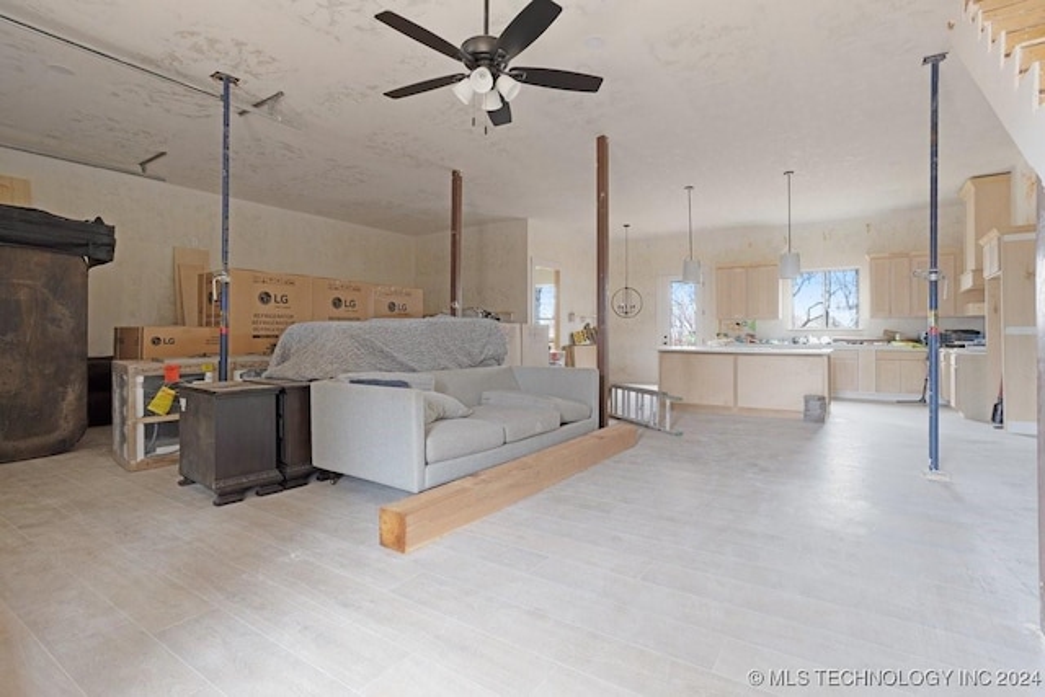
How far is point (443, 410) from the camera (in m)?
3.25
